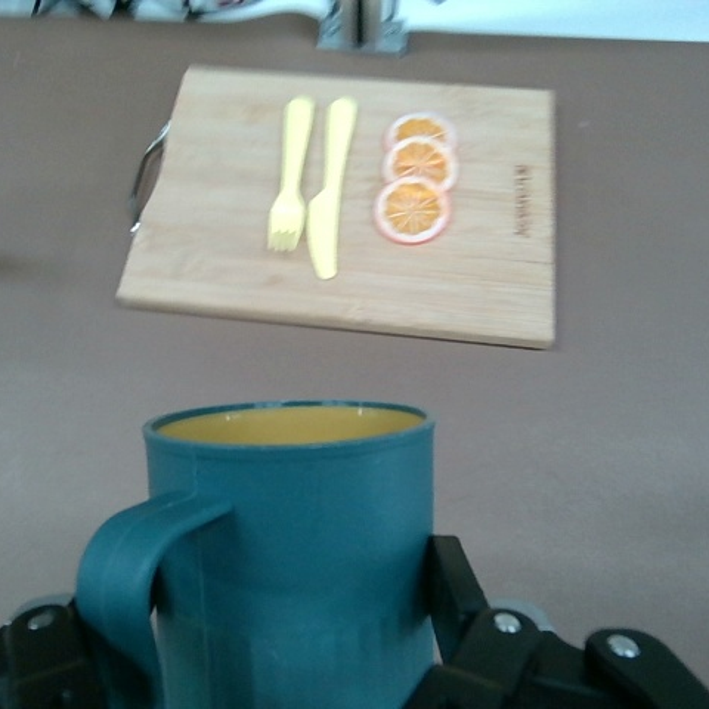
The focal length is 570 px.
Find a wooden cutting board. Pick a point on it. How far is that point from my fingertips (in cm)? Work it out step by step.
Where the fingertips would meet: pixel (290, 577), depth ≈ 16.4 cm
Wooden cutting board: pixel (278, 284), depth ≈ 43.5 cm
Ahead = object depth - fingertip depth = 43.5 - 16.4 = 27.1 cm
Right of the fingertips ≈ -2.6 cm
Down from the fingertips ≈ -12.0 cm
Straight-line distance = sqrt(ahead^2 + right^2 + down^2) = sqrt(27.1^2 + (-2.6)^2 + (-12.0)^2) = 29.8 cm
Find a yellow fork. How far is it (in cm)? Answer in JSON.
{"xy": [288, 175], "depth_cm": 46.4}
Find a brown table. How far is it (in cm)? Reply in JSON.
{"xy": [647, 473], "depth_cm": 38.3}
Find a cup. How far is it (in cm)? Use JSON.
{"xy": [288, 547], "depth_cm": 11.8}
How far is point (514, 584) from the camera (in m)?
0.363
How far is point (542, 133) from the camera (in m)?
0.475
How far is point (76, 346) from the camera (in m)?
0.443
